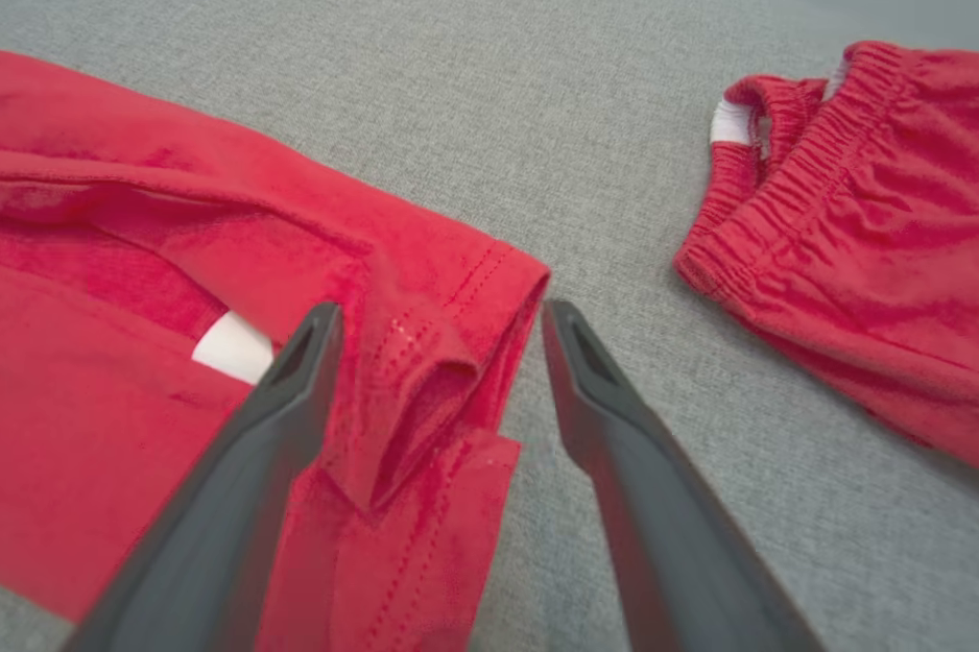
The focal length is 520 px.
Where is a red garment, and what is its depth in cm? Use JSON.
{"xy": [20, 222], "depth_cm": 16.2}
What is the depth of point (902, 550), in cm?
11.8
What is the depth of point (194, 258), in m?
0.148
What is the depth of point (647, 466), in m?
0.070
